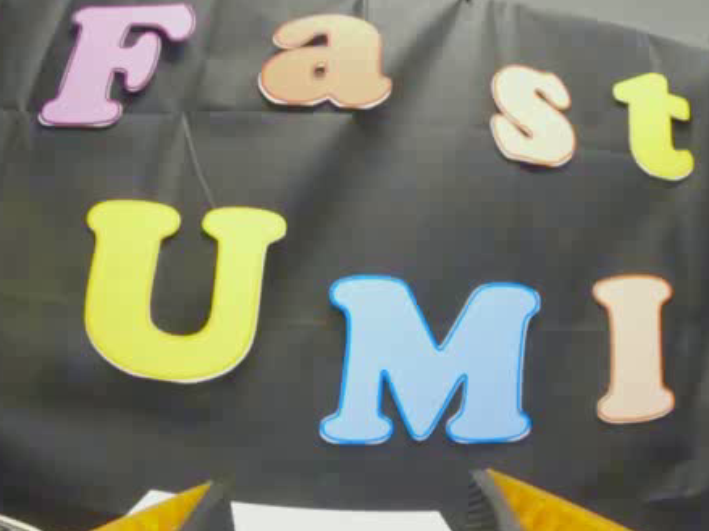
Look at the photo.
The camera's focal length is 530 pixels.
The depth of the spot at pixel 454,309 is 848 mm.
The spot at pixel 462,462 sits 799 mm from the camera.
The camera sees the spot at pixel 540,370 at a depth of 840 mm.
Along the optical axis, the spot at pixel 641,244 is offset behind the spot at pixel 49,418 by 177 mm.
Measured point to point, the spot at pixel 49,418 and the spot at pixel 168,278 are 352 mm apart.
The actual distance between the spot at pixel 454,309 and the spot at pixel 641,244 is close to 420 mm.
